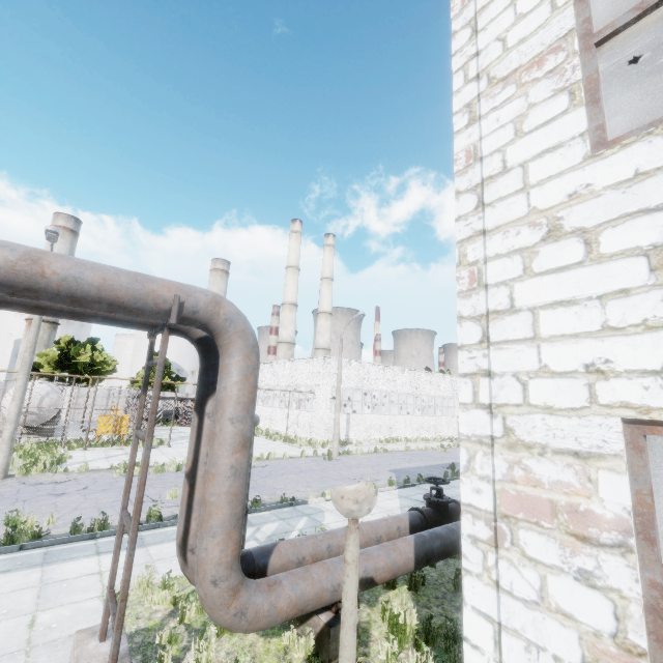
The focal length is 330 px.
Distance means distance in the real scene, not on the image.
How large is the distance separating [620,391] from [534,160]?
193 centimetres

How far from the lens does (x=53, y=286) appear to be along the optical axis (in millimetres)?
3596

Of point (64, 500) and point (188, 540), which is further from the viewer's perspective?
point (64, 500)

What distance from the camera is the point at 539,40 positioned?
290 cm

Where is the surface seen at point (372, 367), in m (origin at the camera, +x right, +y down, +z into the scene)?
(4.28, 3.74, 34.66)

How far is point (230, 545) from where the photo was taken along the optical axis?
4.33 meters

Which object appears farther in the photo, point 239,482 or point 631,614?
point 239,482

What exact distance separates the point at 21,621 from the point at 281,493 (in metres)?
9.00

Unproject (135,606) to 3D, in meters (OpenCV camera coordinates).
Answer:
(-3.61, 5.06, 6.10)

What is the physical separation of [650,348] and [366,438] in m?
32.7

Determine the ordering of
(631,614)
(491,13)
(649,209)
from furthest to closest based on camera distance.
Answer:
(491,13) > (649,209) > (631,614)

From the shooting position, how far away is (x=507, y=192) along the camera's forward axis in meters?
2.90

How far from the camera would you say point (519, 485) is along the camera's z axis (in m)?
2.44

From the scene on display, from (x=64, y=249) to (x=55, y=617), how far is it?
91.6 metres

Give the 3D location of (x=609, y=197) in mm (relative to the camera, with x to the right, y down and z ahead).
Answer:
(1922, -927, 2291)

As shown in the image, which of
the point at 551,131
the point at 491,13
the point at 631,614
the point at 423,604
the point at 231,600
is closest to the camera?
the point at 631,614

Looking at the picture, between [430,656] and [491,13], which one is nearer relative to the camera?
[491,13]

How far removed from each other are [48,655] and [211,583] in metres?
3.20

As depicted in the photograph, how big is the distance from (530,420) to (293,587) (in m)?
4.42

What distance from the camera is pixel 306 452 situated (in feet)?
81.5

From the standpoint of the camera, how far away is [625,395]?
6.73 feet

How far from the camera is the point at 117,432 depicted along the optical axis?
22859mm

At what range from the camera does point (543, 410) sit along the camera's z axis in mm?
2393
